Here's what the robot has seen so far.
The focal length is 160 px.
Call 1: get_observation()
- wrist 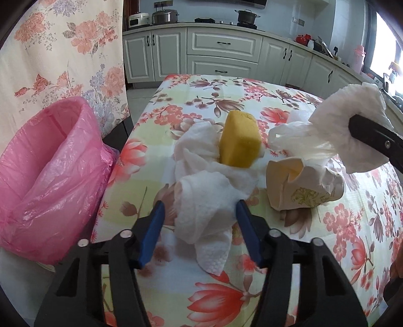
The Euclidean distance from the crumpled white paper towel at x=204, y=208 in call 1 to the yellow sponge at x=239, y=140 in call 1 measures 6.1 cm.
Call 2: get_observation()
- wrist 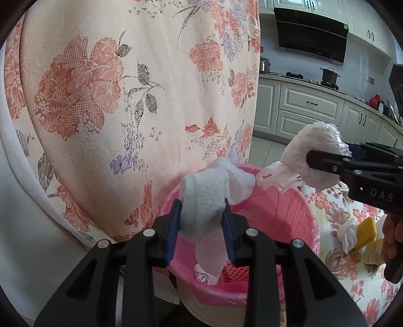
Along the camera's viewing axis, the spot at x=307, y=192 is 31.2 cm out.
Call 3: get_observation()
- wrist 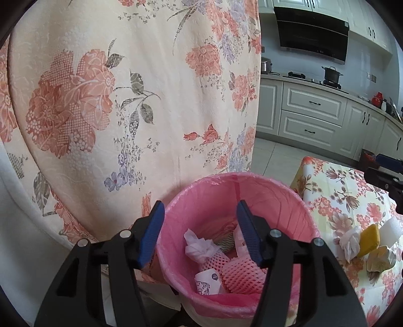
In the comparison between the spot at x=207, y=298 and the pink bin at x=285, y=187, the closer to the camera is the spot at x=207, y=298.
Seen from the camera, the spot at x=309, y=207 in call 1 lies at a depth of 14.9 cm.
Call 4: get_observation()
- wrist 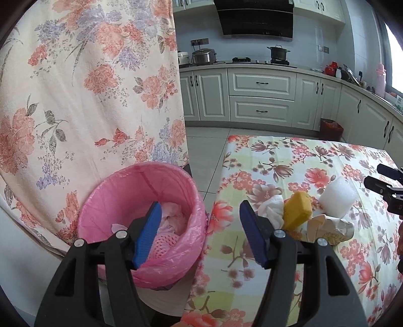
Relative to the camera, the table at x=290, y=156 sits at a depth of 39.1 cm.
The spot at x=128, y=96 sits 35.2 cm from the camera.
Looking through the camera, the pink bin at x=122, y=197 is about 33.6 cm away.
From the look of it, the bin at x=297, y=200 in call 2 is 22.3 cm from the camera.
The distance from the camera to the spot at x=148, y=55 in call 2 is 16.1 cm.
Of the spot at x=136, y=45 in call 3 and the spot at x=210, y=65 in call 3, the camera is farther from the spot at x=210, y=65 in call 3.
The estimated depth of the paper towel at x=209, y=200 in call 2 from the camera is 10.6 cm.
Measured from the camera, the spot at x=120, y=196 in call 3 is 14.7 cm away.
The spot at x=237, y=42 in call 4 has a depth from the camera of 151.6 cm.
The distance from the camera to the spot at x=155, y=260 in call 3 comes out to 21.6 cm.
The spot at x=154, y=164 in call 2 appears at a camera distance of 23.8 cm.
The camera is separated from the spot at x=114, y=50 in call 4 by 25.8 cm.
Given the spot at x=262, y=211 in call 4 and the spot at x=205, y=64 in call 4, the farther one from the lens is the spot at x=205, y=64 in call 4.
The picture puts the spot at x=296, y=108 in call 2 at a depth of 134.8 cm.
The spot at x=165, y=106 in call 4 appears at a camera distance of 53.1 cm.
